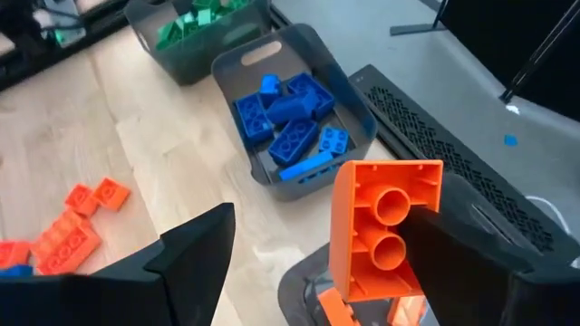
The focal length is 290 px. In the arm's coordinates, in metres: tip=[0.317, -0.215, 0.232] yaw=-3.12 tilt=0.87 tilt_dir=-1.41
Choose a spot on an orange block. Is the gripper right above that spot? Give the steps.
Orange block: pixel (385, 230)
Spot straight below the gripper: (323, 222)
Gap right in the image ≈ 0.023 m
Gap up in the image ≈ -0.007 m
Image right, in the arm's axes = (cos(yaw), sin(yaw)) = (cos(-3.12), sin(-3.12)) = (-1.000, -0.022)
Image up, in the arm's axes = (-sin(yaw), cos(yaw)) = (0.022, -1.000)
Move = gap right · image right + gap up · image up = 0.023 · (-1.000, -0.022) + (-0.007) · (0.022, -1.000) = (-0.023, 0.006) m
Goal = tip + move = (0.317, -0.215) + (-0.023, 0.006) = (0.294, -0.209) m
Distance to move = √((-0.023)² + 0.006²) = 0.024 m
Lined up (within 0.02 m)? 0.024 ≥ 0.02, so no
